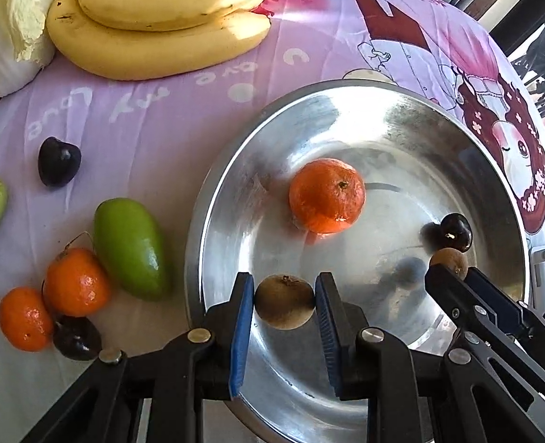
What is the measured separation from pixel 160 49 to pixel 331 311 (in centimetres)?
18.4

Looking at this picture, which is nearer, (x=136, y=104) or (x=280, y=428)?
(x=280, y=428)

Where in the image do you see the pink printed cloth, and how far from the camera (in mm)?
(150, 118), 166 mm

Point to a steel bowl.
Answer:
[378,86]

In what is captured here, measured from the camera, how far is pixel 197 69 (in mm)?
181

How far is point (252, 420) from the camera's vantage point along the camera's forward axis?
0.110m

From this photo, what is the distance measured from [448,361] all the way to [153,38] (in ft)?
0.735

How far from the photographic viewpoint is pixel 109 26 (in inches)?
5.32

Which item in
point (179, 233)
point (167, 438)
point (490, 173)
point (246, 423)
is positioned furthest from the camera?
point (490, 173)

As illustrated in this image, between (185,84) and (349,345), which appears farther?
(185,84)

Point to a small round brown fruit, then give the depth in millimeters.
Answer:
[284,303], 116 millimeters

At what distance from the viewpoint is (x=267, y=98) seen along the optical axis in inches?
7.05

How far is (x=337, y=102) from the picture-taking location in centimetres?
16.5

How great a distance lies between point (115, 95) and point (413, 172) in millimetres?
219

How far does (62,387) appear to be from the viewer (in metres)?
0.116

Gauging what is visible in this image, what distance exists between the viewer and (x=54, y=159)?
13.0 cm

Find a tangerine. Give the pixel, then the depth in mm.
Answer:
(327, 195), 140 mm

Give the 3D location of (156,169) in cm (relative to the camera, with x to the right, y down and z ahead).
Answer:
(-6.8, -3.0, 15.9)

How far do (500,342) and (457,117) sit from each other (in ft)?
0.678

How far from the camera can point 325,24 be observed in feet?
0.709

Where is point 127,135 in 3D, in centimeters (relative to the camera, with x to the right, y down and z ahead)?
(-9.1, -5.3, 16.1)
